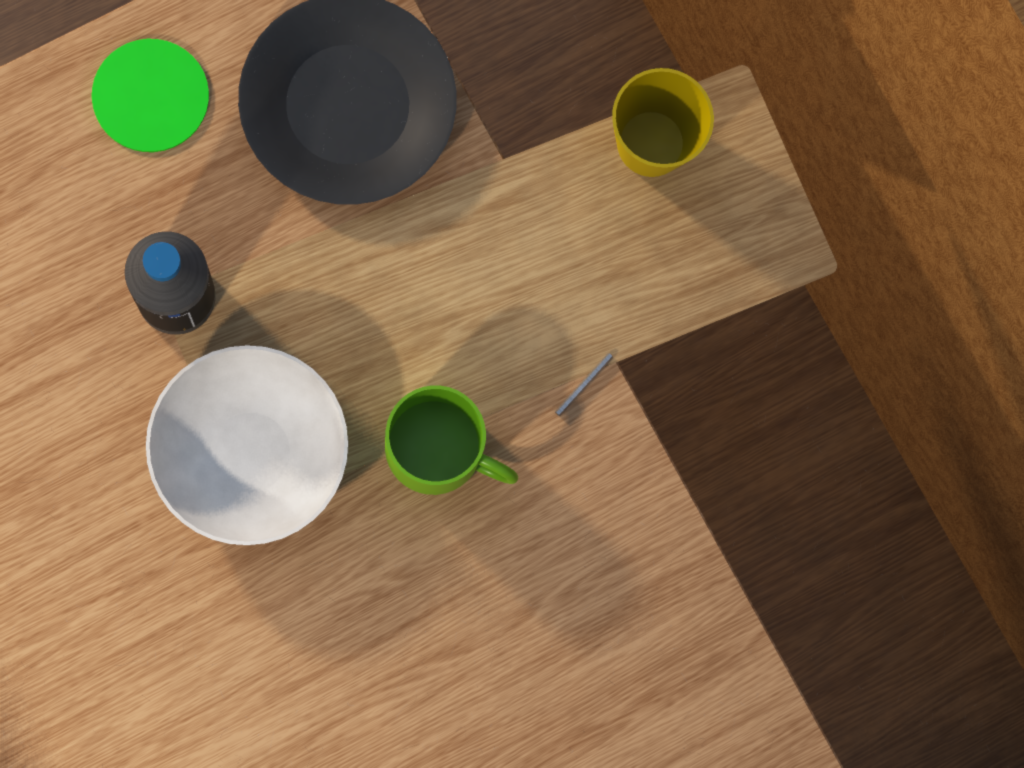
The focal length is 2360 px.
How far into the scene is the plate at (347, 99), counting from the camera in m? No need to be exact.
2.1 m.
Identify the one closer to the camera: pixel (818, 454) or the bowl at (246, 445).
The bowl at (246, 445).
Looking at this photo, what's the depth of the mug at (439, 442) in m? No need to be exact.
2.1 m.
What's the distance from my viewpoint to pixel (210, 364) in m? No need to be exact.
2.0 m.
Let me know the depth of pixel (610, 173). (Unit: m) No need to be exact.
2.1 m.
